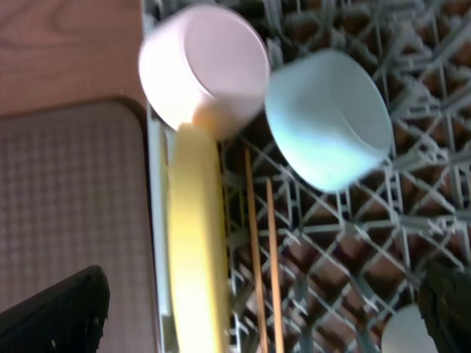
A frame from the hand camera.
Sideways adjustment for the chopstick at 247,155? About 13 millimeters left, I think.
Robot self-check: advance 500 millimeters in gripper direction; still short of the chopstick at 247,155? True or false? false
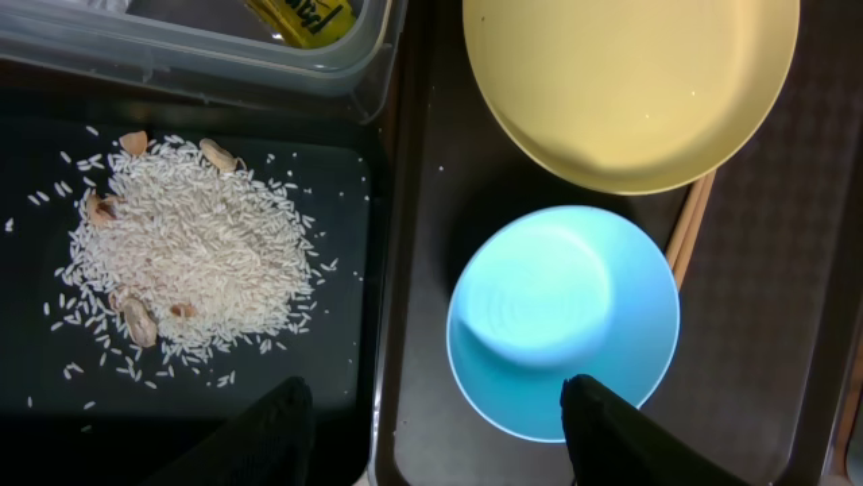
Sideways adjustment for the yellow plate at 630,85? About 112 millimeters right, I think.
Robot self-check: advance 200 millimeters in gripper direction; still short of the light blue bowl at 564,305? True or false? false
